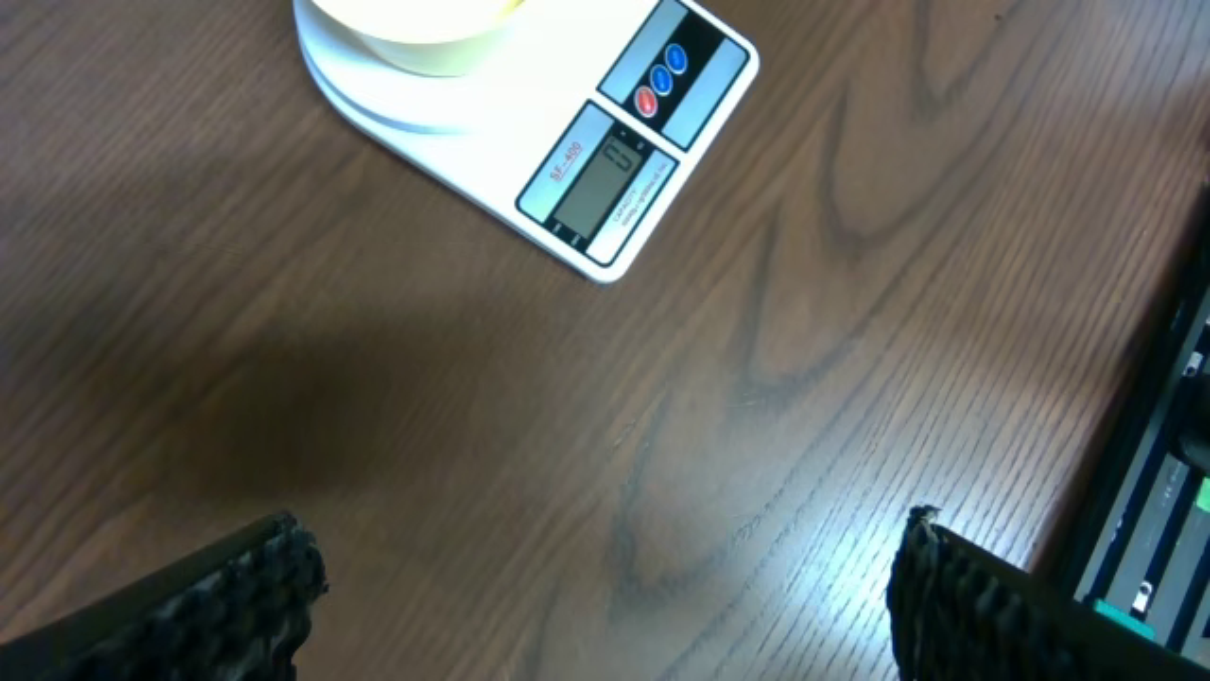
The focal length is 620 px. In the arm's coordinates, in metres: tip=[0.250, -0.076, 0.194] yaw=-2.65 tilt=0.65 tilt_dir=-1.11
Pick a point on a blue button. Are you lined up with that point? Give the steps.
Blue button: pixel (674, 53)
Where the gripper would land if lowered vertically: (597, 495)
Offset right in the picture ≈ 0.036 m
Offset up in the picture ≈ 0.220 m
Picture right, in the arm's axes = (cos(yaw), sin(yaw)) = (cos(-2.65), sin(-2.65)) = (-0.882, -0.472)
Picture up, in the arm's axes = (-sin(yaw), cos(yaw)) = (0.472, -0.882)
Move = offset right × picture right + offset up × picture up = 0.036 × (-0.882, -0.472) + 0.220 × (0.472, -0.882) = (0.072, -0.211) m
Target = tip + move = (0.250, -0.076) + (0.072, -0.211) = (0.322, -0.287) m
Length of the move = √(0.072² + (-0.211)²) = 0.223 m
Lined up (within 0.02 m)? 0.223 ≥ 0.02, so no
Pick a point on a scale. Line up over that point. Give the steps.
Scale: pixel (564, 135)
Where the gripper would land if lowered vertically: (597, 495)
Offset right in the picture ≈ -0.019 m
Offset up in the picture ≈ 0.172 m
Picture right, in the arm's axes = (cos(yaw), sin(yaw)) = (cos(-2.65), sin(-2.65)) = (-0.882, -0.472)
Picture up, in the arm's axes = (-sin(yaw), cos(yaw)) = (0.472, -0.882)
Move = offset right × picture right + offset up × picture up = -0.019 × (-0.882, -0.472) + 0.172 × (0.472, -0.882) = (0.098, -0.143) m
Target = tip + move = (0.250, -0.076) + (0.098, -0.143) = (0.348, -0.219) m
Length of the move = √(0.098² + (-0.143)²) = 0.173 m
Lined up already (within 0.02 m)? 0.173 ≥ 0.02, so no
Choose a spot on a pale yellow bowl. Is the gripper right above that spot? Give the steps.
Pale yellow bowl: pixel (435, 36)
Where the gripper would land if lowered vertically: (597, 495)
Offset right in the picture ≈ -0.066 m
Offset up in the picture ≈ 0.177 m
Picture right, in the arm's axes = (cos(yaw), sin(yaw)) = (cos(-2.65), sin(-2.65)) = (-0.882, -0.472)
Picture up, in the arm's axes = (-sin(yaw), cos(yaw)) = (0.472, -0.882)
Move = offset right × picture right + offset up × picture up = -0.066 × (-0.882, -0.472) + 0.177 × (0.472, -0.882) = (0.142, -0.125) m
Target = tip + move = (0.250, -0.076) + (0.142, -0.125) = (0.392, -0.201) m
Length of the move = √(0.142² + (-0.125)²) = 0.189 m
Lined up (within 0.02 m)? 0.189 ≥ 0.02, so no
